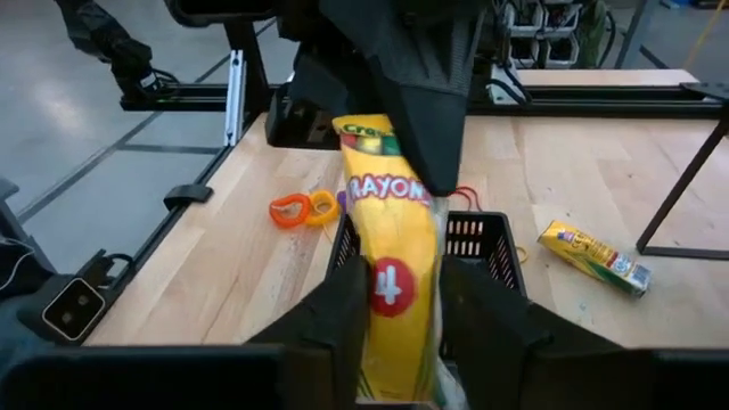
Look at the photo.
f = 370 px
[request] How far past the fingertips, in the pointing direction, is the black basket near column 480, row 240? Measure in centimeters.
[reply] It's 22.9 centimeters.
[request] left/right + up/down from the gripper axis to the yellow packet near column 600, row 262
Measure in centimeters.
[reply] Move 20.2 centimeters to the right and 10.9 centimeters down.
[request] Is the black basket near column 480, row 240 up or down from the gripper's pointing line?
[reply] To aim directly at the black basket near column 480, row 240, the end effector must shift, in its own frame, down.
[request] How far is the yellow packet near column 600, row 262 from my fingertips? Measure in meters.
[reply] It's 0.303 meters.
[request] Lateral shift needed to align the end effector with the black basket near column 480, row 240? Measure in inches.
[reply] I'd say 3.9 inches to the right.
